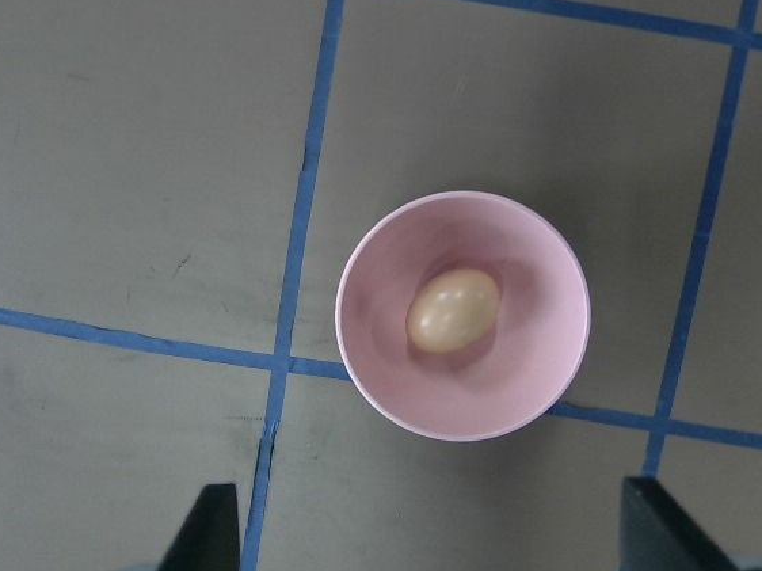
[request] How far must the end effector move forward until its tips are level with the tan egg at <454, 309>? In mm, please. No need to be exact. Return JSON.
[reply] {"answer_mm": 200}
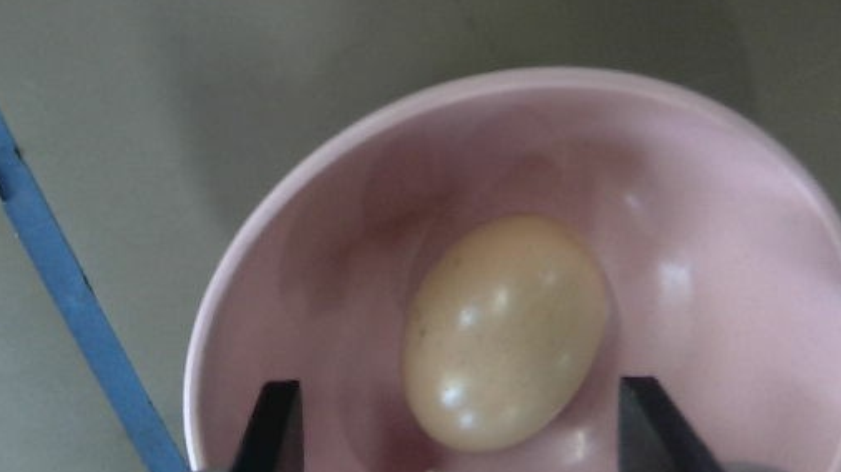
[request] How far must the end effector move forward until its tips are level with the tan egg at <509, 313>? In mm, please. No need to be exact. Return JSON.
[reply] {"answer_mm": 15}
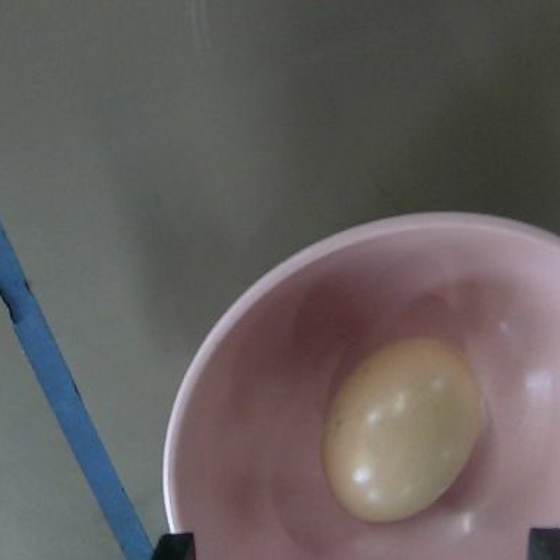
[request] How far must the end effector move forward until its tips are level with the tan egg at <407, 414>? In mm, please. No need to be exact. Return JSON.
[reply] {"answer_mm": 39}
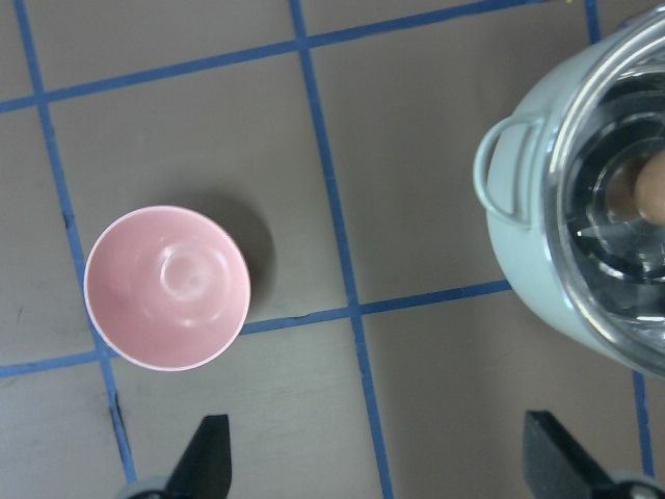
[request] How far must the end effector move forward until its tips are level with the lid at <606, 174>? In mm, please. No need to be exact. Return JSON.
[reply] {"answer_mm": 225}
